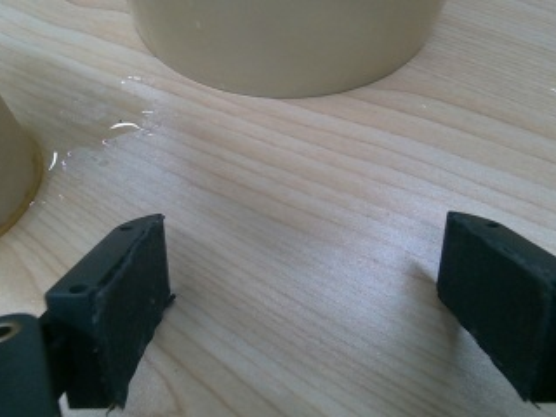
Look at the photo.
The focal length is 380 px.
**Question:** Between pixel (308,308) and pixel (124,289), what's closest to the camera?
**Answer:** Pixel (124,289) is closer.

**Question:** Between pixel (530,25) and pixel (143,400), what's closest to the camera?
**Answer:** Pixel (143,400) is closer.

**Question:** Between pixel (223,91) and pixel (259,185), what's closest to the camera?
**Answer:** Pixel (259,185) is closer.

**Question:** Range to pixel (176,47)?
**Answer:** Around 13.6 centimetres.

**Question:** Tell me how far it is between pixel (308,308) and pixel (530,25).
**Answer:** Close to 15.8 centimetres.

